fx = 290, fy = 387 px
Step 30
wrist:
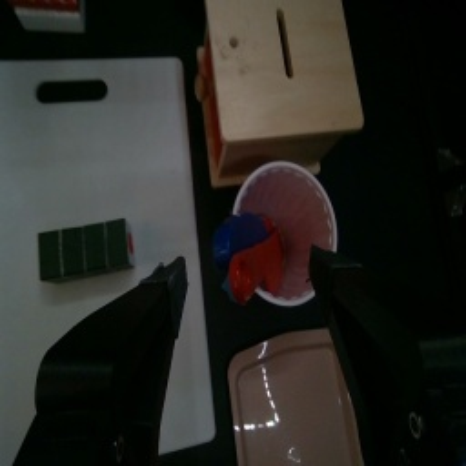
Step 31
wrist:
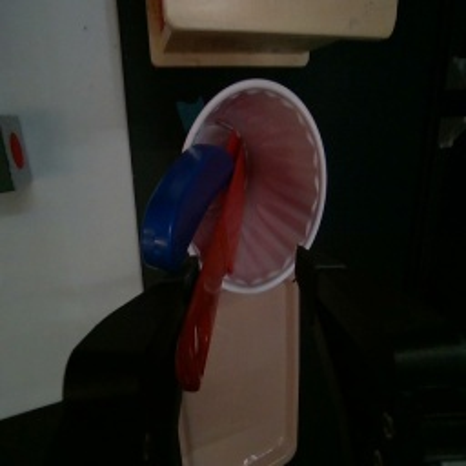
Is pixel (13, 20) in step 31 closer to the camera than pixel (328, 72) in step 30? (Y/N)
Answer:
Y
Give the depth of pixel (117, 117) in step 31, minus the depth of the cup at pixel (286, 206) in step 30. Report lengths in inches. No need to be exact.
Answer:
-3
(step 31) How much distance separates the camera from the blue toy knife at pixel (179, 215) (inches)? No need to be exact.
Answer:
6
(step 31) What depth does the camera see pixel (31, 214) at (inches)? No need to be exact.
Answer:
9
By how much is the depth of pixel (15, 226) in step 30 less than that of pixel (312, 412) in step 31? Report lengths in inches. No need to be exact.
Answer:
3
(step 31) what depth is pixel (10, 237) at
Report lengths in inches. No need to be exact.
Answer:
9
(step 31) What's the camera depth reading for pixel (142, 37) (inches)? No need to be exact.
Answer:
9
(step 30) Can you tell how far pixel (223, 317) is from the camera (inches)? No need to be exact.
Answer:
14
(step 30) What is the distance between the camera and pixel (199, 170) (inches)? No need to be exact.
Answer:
15
